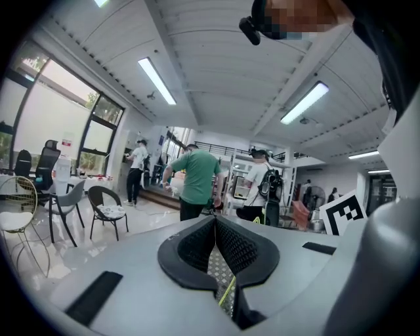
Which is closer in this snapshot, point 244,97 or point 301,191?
point 244,97

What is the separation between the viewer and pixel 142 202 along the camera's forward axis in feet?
7.443

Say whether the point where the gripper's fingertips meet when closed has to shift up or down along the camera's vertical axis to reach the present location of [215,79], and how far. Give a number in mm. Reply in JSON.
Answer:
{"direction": "up", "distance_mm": 1710}

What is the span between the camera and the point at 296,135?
8.480 feet

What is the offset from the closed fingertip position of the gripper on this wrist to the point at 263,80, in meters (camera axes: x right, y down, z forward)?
(0.891, -1.564, 1.175)

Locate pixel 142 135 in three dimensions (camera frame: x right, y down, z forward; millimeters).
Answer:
(-2556, -1212, 3146)

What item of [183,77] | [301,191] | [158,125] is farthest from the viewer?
[301,191]

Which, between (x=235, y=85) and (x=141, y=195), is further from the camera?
(x=141, y=195)

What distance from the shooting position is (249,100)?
186.8 cm

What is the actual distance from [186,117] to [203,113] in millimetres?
698

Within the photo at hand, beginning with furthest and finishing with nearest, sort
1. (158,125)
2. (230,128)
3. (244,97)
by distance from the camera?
(158,125), (230,128), (244,97)

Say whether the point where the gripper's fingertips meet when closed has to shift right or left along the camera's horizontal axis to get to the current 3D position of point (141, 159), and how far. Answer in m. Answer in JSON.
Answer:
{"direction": "left", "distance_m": 1.700}

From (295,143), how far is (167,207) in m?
4.741

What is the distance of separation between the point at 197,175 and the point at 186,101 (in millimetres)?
1963

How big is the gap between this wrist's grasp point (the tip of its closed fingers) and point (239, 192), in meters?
2.091

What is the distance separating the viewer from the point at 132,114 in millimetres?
2462

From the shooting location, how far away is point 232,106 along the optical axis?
87.11 inches

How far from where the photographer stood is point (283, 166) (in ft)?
9.398

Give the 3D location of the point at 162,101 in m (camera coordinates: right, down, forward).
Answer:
(-1.421, -1.906, 2.372)

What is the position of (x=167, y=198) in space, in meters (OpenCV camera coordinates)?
(-1.346, 0.926, 2.811)

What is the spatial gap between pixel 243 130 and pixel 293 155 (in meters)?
2.022

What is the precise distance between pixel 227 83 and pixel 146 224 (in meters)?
3.064

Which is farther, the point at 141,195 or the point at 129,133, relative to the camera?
the point at 141,195

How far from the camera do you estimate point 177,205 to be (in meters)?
2.586

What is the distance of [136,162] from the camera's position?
80.18 inches

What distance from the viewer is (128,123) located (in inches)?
94.40

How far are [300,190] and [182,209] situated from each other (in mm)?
6938
